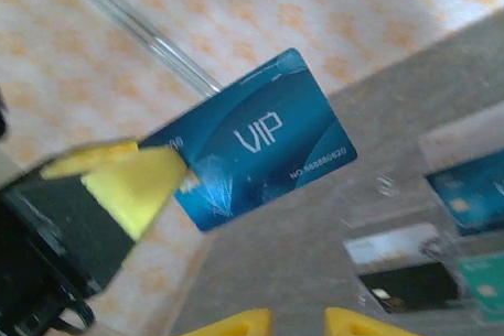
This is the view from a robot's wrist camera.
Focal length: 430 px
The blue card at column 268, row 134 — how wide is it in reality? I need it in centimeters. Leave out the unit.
5.2
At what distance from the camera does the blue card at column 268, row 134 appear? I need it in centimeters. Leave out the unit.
18.2
